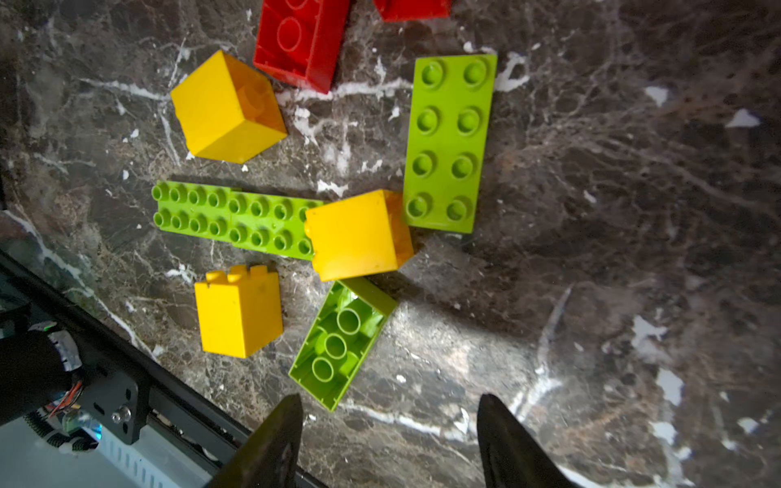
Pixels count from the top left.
Question: Looking from the camera, should the label 'the lime green brick near (x=454, y=80) is on the left of the yellow cube near (x=229, y=116)' be rejected?
a. no b. yes
Answer: b

Question: If the lime green brick near (x=454, y=80) slid steadily rightward across the picture while the yellow cube near (x=229, y=116) stayed put, would their side-to-side gap shrink at first?
a. yes b. no
Answer: b

Question: If y coordinates were measured upward from the bottom edge of the photo, which of the yellow brick near (x=356, y=229) or the lime green brick near (x=454, y=80) would have the smaller y?
a. the lime green brick b. the yellow brick
Answer: b

